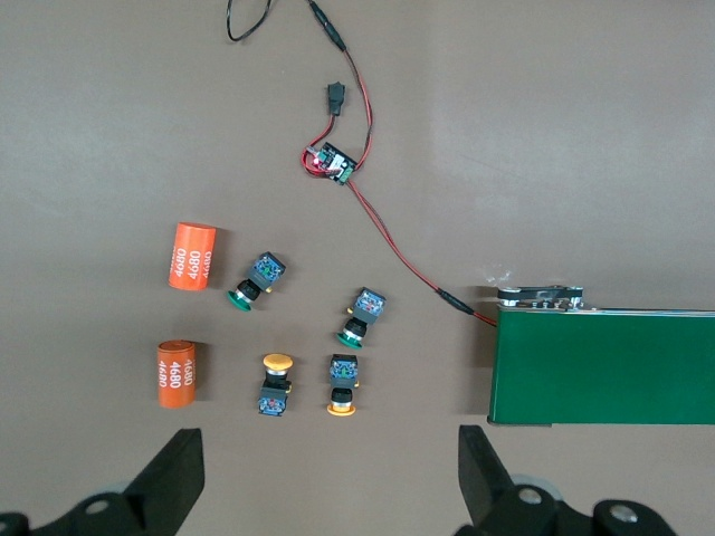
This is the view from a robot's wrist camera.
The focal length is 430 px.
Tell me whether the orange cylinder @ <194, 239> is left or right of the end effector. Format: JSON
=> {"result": "left"}
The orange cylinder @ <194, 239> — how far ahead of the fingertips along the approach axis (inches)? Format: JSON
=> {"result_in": 14.8}
